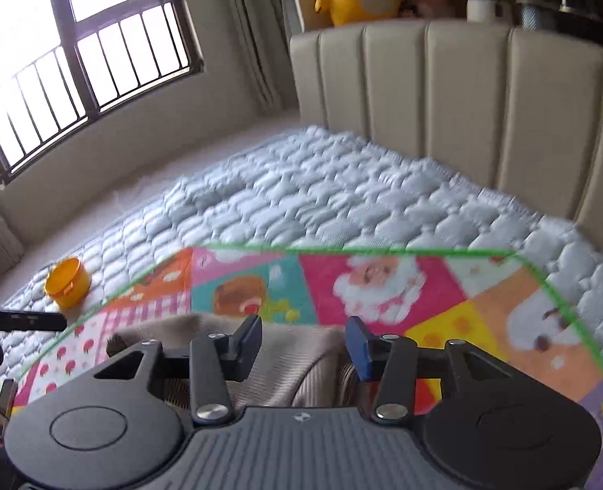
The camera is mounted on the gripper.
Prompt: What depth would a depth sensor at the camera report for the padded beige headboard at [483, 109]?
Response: about 461 millimetres

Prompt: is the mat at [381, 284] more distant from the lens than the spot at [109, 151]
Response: no

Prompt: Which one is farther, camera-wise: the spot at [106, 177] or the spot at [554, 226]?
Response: the spot at [106, 177]

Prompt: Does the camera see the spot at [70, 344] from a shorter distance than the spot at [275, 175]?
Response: yes

